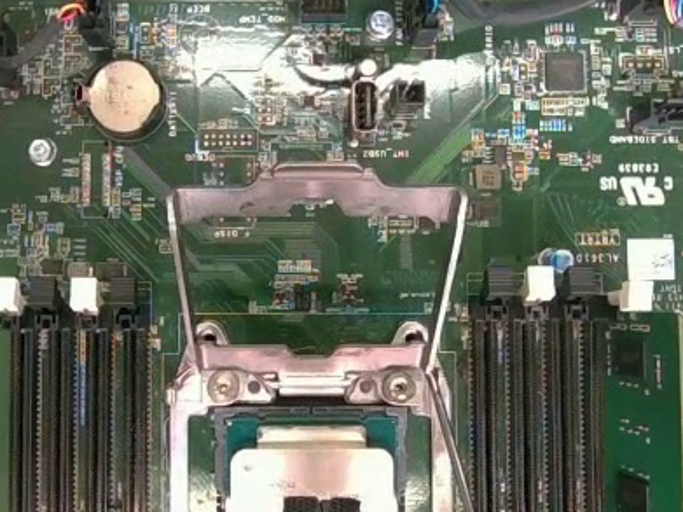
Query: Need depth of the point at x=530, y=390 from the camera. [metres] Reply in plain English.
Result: The estimated depth of the point at x=530, y=390 from the camera is 0.190m.
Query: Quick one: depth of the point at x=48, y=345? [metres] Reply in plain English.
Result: Measured from the camera, the point at x=48, y=345 is 0.180m away.
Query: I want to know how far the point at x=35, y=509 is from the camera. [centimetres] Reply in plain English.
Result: Along the camera's viewing axis, the point at x=35, y=509 is 17.9cm out.
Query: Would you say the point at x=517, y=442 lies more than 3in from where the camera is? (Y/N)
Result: Y
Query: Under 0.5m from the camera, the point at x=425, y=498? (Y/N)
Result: Y
